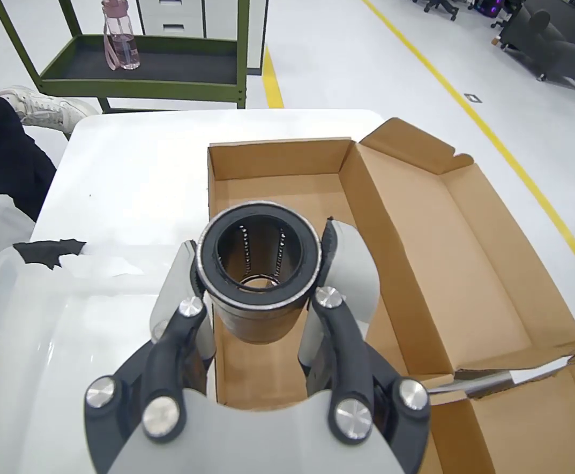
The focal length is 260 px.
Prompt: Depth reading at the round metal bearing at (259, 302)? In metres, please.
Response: 0.09

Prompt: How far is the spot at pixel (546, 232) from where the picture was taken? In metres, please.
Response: 1.21

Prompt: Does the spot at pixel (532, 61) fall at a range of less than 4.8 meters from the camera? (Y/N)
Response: Y

